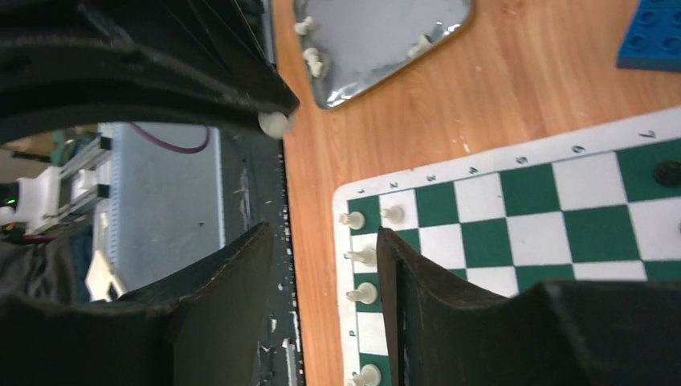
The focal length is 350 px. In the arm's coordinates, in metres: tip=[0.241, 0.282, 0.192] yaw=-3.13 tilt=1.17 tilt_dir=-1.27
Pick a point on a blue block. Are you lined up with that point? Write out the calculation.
Blue block: at (651, 46)
Going straight down, the gripper lands at: (450, 246)
Error right in the picture ≈ 0.142 m
Error up in the picture ≈ 0.119 m
Picture right, in the arm's axes = (cos(yaw), sin(yaw)) = (cos(-3.13), sin(-3.13)) = (-1.000, -0.012)
Picture up, in the arm's axes = (-sin(yaw), cos(yaw)) = (0.012, -1.000)
Move = error right × picture right + error up × picture up = 0.142 × (-1.000, -0.012) + 0.119 × (0.012, -1.000) = (-0.141, -0.121) m
Goal = tip + move = (0.241, 0.282) + (-0.141, -0.121) = (0.100, 0.161) m
Length of the move = √((-0.141)² + (-0.121)²) = 0.186 m
Lined up (within 0.02 m)? 0.186 ≥ 0.02, so no
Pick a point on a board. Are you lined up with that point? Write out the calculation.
Board: at (549, 208)
Going straight down, the gripper lands at: (450, 246)
Error right in the picture ≈ 0.075 m
Error up in the picture ≈ 0.025 m
Picture right, in the arm's axes = (cos(yaw), sin(yaw)) = (cos(-3.13), sin(-3.13)) = (-1.000, -0.012)
Picture up, in the arm's axes = (-sin(yaw), cos(yaw)) = (0.012, -1.000)
Move = error right × picture right + error up × picture up = 0.075 × (-1.000, -0.012) + 0.025 × (0.012, -1.000) = (-0.075, -0.026) m
Goal = tip + move = (0.241, 0.282) + (-0.075, -0.026) = (0.166, 0.256) m
Length of the move = √((-0.075)² + (-0.026)²) = 0.079 m
Lined up (within 0.02 m)? 0.079 ≥ 0.02, so no
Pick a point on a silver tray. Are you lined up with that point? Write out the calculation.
Silver tray: at (364, 32)
Going straight down, the gripper lands at: (450, 246)
Error right in the picture ≈ -0.074 m
Error up in the picture ≈ 0.234 m
Picture right, in the arm's axes = (cos(yaw), sin(yaw)) = (cos(-3.13), sin(-3.13)) = (-1.000, -0.012)
Picture up, in the arm's axes = (-sin(yaw), cos(yaw)) = (0.012, -1.000)
Move = error right × picture right + error up × picture up = -0.074 × (-1.000, -0.012) + 0.234 × (0.012, -1.000) = (0.077, -0.233) m
Goal = tip + move = (0.241, 0.282) + (0.077, -0.233) = (0.318, 0.049) m
Length of the move = √(0.077² + (-0.233)²) = 0.245 m
Lined up (within 0.02 m)? 0.245 ≥ 0.02, so no
